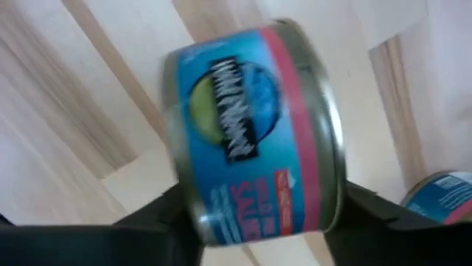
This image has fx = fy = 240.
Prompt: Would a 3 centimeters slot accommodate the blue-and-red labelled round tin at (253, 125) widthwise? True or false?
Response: false

